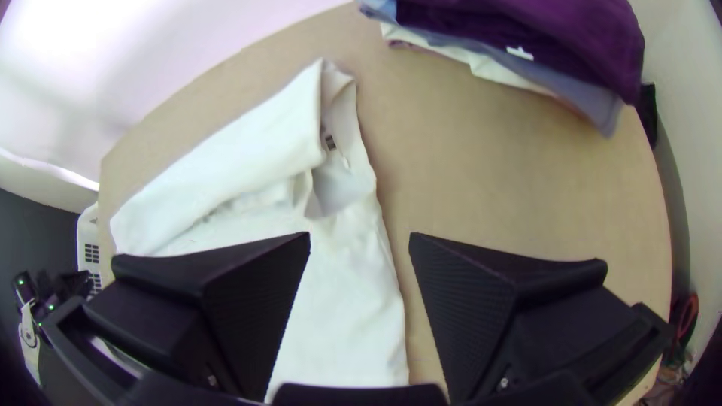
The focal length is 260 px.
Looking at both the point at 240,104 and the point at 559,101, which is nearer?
the point at 559,101

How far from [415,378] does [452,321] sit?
21.9 cm

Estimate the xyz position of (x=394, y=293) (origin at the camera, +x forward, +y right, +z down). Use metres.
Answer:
(0.234, 0.032, 0.120)

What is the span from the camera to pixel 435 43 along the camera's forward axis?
9.92 inches

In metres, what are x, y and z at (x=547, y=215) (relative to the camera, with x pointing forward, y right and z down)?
(0.211, 0.190, 0.044)

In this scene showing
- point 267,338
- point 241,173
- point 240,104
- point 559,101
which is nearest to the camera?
point 267,338

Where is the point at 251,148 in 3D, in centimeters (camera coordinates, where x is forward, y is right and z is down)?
(30.3, -13.8, -3.0)

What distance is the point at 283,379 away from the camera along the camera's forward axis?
23.2 cm

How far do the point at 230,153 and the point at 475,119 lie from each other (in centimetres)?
30.6

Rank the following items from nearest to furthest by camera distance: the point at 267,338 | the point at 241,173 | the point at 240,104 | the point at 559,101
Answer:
the point at 267,338
the point at 559,101
the point at 241,173
the point at 240,104

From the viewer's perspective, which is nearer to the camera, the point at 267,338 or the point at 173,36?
the point at 267,338

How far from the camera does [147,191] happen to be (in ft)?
1.194

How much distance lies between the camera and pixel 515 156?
0.771 ft

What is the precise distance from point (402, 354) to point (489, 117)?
26.6cm

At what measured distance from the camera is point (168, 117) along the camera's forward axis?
406 millimetres

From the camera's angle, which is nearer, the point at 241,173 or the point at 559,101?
the point at 559,101

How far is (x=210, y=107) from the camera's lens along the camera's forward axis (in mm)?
369

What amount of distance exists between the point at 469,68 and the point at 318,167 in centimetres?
21.3

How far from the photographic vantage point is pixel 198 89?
39.4cm

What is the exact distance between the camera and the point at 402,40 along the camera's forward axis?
28.0 cm

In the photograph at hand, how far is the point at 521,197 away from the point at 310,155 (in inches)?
8.87

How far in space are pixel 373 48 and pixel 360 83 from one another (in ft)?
0.185

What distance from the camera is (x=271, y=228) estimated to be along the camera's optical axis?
0.933 ft
